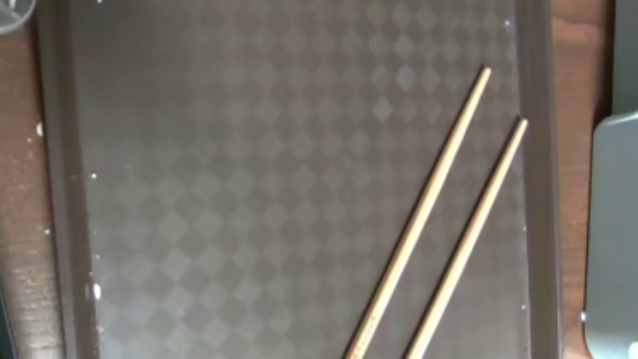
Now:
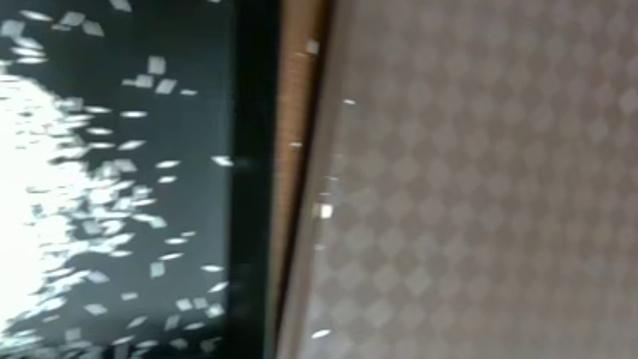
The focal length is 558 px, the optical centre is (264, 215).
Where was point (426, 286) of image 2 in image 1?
[226, 335]
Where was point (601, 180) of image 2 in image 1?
[375, 188]
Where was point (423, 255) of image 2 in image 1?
[215, 305]
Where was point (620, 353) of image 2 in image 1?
[437, 341]
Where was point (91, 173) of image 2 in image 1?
out of view
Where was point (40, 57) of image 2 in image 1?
out of view
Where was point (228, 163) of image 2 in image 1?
out of view
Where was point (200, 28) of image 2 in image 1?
out of view
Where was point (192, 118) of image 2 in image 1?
out of view
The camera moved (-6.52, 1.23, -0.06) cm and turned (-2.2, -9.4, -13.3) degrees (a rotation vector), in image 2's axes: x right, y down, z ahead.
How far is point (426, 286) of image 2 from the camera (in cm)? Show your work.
Same point in image 1: (226, 335)
Lens distortion: small
With the camera's turn undone = (226, 335) rotated by (2.2, 9.4, 13.3) degrees = (293, 311)
Disparity in x = 293 − 426 = -133 px
Pixels from centre = 293 − 264 = 29 px
Depth = (focal length × move right − pixels from centre × move ahead) ÷ disparity = (558 × (-6.52) − 29 × (-0.06)) ÷ (-133) = (-3638.16 − (-1.74)) ÷ (-133) = -3636.42 ÷ (-133) = 27.3 cm
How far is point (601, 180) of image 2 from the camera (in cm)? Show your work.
Same point in image 1: (375, 188)
Lens distortion: small
With the camera's turn undone = (375, 188) rotated by (2.2, 9.4, 13.3) degrees = (480, 203)
Disparity in x = 480 − 601 = -121 px
Pixels from centre = 480 − 264 = 216 px
Depth = (focal length × move right − pixels from centre × move ahead) ÷ disparity = (558 × (-6.52) − 216 × (-0.06)) ÷ (-121) = (-3638.16 − (-12.96)) ÷ (-121) = -3625.2 ÷ (-121) = 30.0 cm
